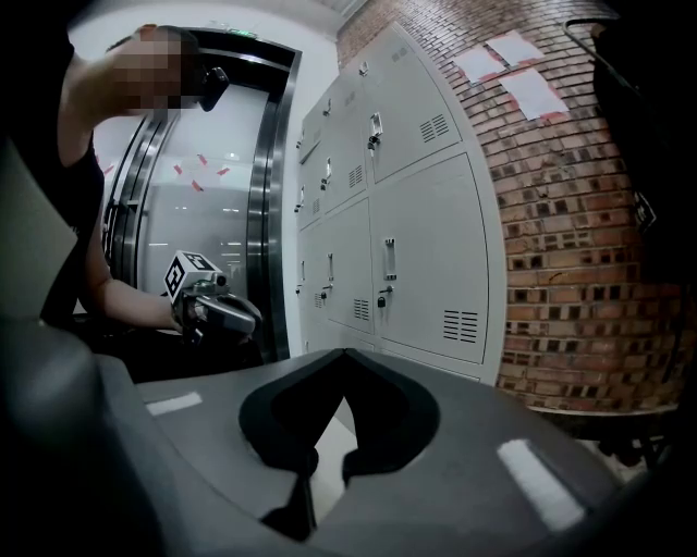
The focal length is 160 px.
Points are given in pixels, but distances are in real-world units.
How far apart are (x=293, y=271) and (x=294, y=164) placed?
27.89 inches

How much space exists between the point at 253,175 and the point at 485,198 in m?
1.267

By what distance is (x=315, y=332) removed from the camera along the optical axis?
30.74 inches

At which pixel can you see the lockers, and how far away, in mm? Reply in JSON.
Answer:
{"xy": [414, 249], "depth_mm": 375}

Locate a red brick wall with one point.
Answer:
(566, 218)

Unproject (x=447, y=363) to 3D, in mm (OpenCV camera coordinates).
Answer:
(219, 199, 305)

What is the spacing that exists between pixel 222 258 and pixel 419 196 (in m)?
1.075

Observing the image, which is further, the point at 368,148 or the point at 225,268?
the point at 225,268

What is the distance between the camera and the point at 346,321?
23.06 inches

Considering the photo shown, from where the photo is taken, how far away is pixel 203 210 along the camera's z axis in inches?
31.71

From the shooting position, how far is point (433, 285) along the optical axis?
33.8 centimetres

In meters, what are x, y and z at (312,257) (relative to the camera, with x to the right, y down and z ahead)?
(-0.176, -0.082, 0.794)

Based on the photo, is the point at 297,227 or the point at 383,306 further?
the point at 297,227

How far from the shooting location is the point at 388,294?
44.0 cm

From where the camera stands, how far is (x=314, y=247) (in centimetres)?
77.5

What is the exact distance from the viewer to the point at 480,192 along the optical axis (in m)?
0.251

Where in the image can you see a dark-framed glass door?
(263, 195)

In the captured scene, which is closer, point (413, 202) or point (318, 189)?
point (413, 202)

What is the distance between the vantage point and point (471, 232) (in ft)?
0.897

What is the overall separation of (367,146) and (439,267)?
471mm
